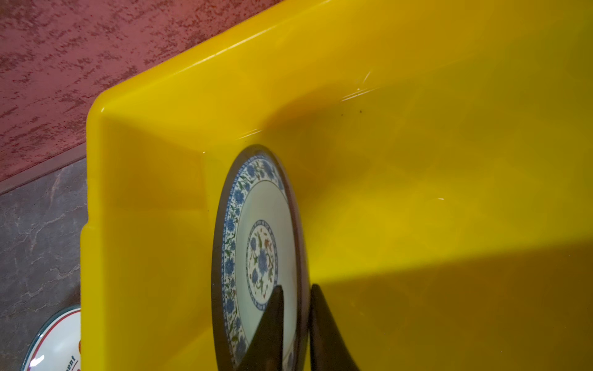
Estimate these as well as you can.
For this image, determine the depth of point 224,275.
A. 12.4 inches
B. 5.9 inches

B

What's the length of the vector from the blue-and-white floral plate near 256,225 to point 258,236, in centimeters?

0.7 centimeters.

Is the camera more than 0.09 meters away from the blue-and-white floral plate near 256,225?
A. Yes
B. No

A

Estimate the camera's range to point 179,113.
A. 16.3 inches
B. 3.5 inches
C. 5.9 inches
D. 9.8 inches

C

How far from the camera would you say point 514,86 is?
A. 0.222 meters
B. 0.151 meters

B

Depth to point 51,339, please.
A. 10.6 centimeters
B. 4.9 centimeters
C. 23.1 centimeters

C

